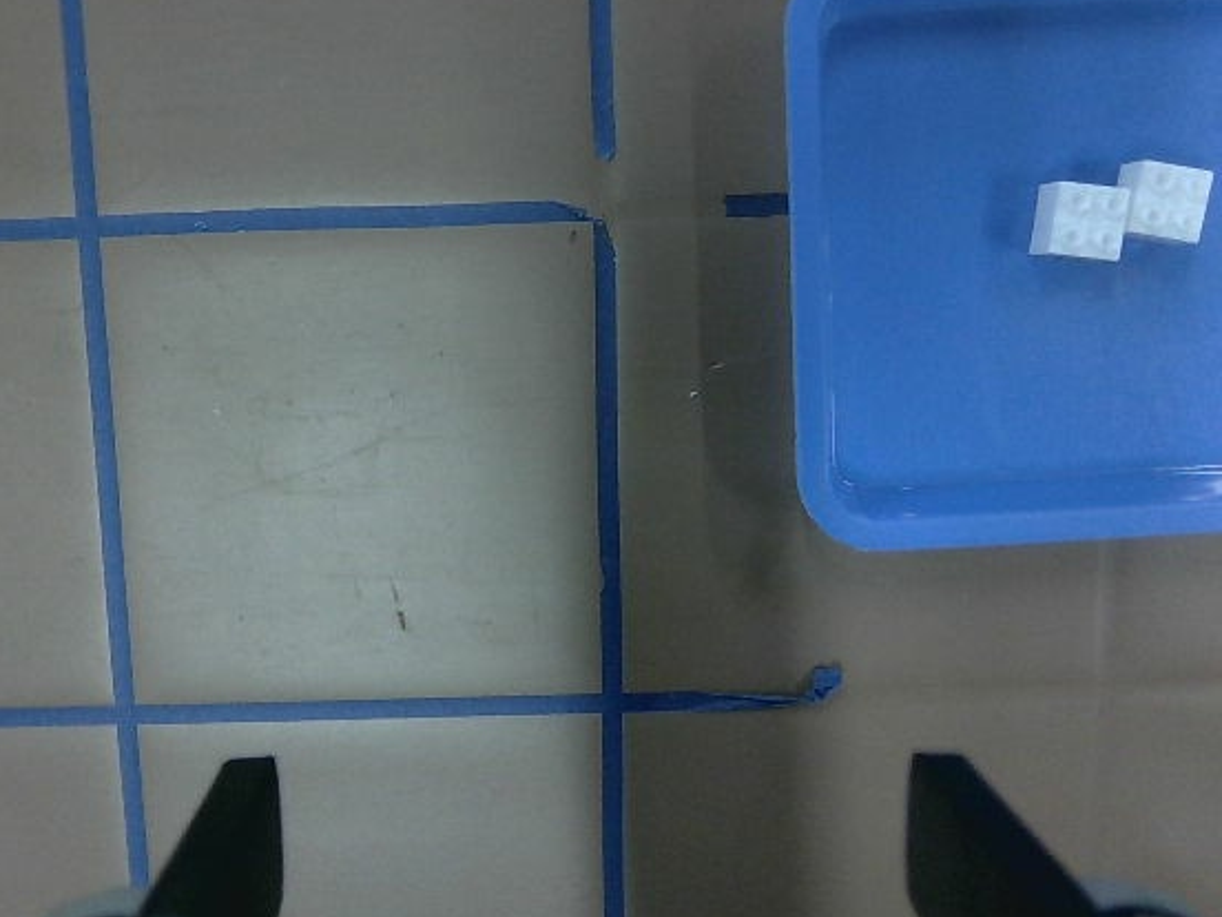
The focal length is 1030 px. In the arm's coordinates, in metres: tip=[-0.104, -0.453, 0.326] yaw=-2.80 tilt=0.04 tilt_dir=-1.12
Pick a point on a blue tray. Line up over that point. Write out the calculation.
Blue tray: pixel (992, 395)
Where the gripper would land: (554, 464)
Offset right in the picture ≈ 0.208 m
Offset up in the picture ≈ 0.029 m
Picture right, in the arm's axes = (cos(yaw), sin(yaw)) = (cos(-2.80), sin(-2.80)) = (-0.942, -0.335)
Picture up, in the arm's axes = (-sin(yaw), cos(yaw)) = (0.335, -0.942)
Move = offset right × picture right + offset up × picture up = 0.208 × (-0.942, -0.335) + 0.029 × (0.335, -0.942) = (-0.186, -0.097) m
New position = tip + move = (-0.104, -0.453) + (-0.186, -0.097) = (-0.290, -0.550) m
Distance to move = √((-0.186)² + (-0.097)²) = 0.210 m
Lined up before the move (within 0.02 m)? 0.210 ≥ 0.02, so no
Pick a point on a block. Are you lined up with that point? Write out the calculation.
Block: pixel (1081, 218)
Where the gripper would land: (554, 464)
Offset right in the picture ≈ 0.235 m
Offset up in the picture ≈ 0.110 m
Picture right, in the arm's axes = (cos(yaw), sin(yaw)) = (cos(-2.80), sin(-2.80)) = (-0.942, -0.335)
Picture up, in the arm's axes = (-sin(yaw), cos(yaw)) = (0.335, -0.942)
Move = offset right × picture right + offset up × picture up = 0.235 × (-0.942, -0.335) + 0.110 × (0.335, -0.942) = (-0.185, -0.182) m
New position = tip + move = (-0.104, -0.453) + (-0.185, -0.182) = (-0.289, -0.635) m
Distance to move = √((-0.185)² + (-0.182)²) = 0.260 m
Lined up (within 0.02 m)? 0.260 ≥ 0.02, so no
